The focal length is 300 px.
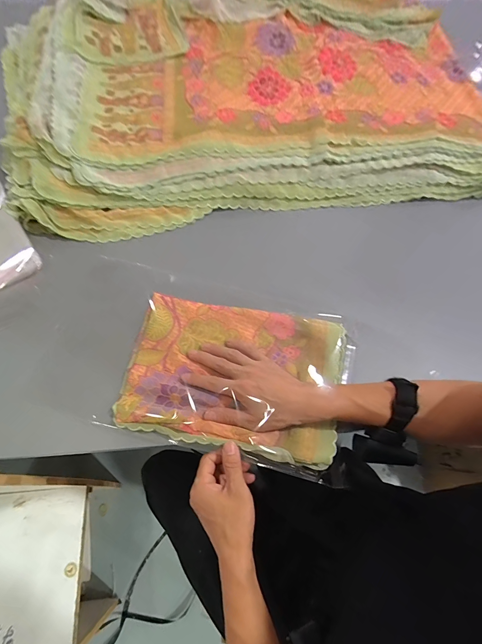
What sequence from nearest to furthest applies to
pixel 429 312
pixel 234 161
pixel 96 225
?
pixel 96 225
pixel 234 161
pixel 429 312

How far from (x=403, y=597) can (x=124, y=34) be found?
3.689 ft

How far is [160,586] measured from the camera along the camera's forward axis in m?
0.78

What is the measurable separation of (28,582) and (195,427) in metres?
0.62

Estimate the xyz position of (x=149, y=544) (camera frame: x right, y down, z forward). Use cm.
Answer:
(-30.5, 74.1, 84.6)

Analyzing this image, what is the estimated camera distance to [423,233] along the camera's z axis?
2.193ft

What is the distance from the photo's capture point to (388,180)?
647 millimetres

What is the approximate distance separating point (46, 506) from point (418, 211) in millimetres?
1033

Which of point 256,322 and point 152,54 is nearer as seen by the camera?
point 256,322

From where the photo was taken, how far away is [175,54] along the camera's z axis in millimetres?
742

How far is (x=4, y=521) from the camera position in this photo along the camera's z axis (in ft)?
1.89

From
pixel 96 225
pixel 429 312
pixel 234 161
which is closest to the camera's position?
pixel 96 225

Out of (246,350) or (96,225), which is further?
(96,225)

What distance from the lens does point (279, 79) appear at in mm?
733

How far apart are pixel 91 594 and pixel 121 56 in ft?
4.47

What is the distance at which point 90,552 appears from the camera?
2.592 feet

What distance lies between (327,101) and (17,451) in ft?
3.10

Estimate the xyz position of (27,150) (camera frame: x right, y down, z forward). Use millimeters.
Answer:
(-367, -279, 532)

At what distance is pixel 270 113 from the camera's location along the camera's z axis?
2.178 ft

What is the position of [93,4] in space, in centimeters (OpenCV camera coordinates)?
(-33.5, -67.4, 76.4)

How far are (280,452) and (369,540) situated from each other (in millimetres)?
175

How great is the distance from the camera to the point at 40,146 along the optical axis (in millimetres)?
528

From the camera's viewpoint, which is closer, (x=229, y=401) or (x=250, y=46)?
(x=229, y=401)
